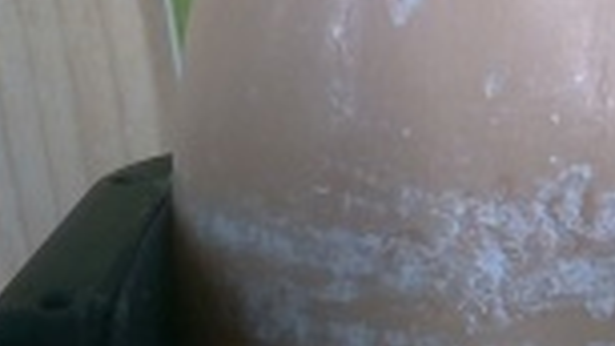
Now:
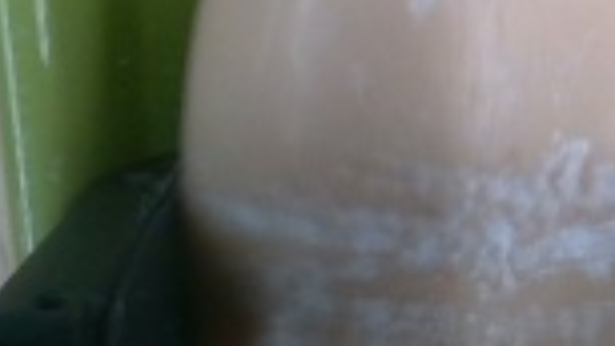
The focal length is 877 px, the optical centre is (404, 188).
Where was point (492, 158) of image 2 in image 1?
moved
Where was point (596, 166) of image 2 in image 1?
moved
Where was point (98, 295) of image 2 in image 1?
on the gripper
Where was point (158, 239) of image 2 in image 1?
on the gripper
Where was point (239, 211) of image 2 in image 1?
moved
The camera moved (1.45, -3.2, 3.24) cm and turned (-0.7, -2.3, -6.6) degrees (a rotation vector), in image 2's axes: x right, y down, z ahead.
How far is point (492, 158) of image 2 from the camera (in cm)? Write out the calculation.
Same point in image 1: it moved, so can't triangulate
Depth by eye ≈ 6.9 cm
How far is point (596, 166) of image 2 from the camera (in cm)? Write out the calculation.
Same point in image 1: it moved, so can't triangulate
Depth by eye ≈ 7.1 cm
